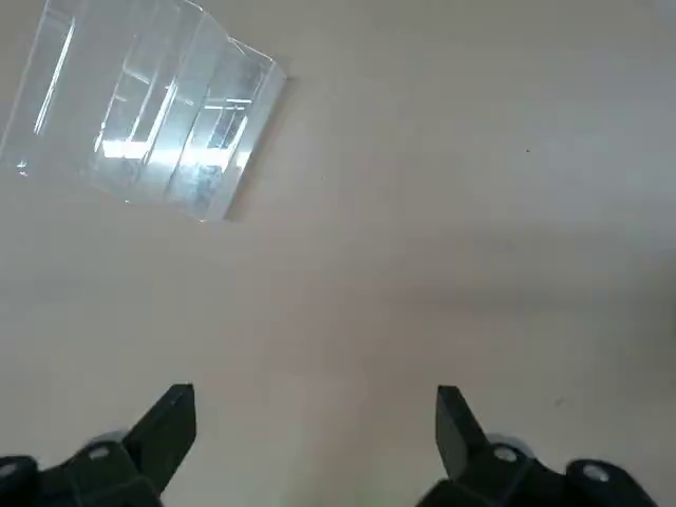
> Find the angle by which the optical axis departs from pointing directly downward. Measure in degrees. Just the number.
9
